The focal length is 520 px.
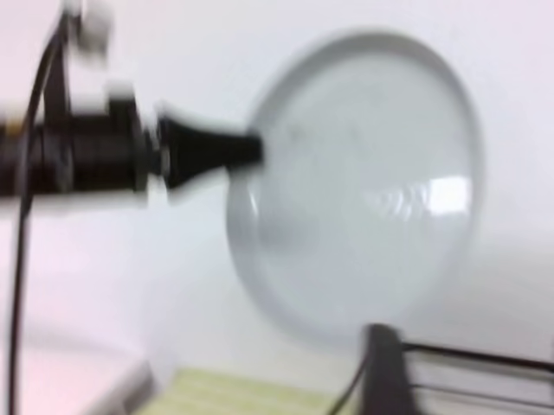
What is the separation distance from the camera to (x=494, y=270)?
56.9 centimetres

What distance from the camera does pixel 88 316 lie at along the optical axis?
3.358 ft

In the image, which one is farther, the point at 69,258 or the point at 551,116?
the point at 69,258

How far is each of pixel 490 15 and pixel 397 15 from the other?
0.295ft

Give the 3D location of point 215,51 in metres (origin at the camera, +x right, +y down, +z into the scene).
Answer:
(-0.069, -0.226, 0.697)

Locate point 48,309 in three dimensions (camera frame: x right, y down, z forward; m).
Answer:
(-0.453, 0.178, 1.093)

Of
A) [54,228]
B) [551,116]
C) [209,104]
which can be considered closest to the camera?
[551,116]

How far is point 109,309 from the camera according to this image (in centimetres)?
97.9

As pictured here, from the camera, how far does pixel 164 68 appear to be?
2.465ft

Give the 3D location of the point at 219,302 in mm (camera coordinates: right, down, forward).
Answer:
(-76, 124, 823)

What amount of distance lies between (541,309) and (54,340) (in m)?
0.912

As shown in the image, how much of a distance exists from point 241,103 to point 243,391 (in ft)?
1.361

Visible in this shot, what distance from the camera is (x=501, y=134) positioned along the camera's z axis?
513mm

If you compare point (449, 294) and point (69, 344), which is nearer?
point (449, 294)

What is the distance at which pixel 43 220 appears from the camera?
1.009 metres

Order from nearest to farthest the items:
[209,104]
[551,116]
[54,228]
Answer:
[551,116] → [209,104] → [54,228]

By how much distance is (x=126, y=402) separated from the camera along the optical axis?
0.872 metres

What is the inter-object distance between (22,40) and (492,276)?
86.2cm

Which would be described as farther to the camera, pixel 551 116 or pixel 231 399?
pixel 231 399

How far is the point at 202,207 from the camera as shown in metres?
0.784

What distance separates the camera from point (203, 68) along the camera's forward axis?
28.21 inches

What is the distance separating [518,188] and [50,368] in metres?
0.805

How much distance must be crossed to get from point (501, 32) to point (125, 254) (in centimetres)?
66.5
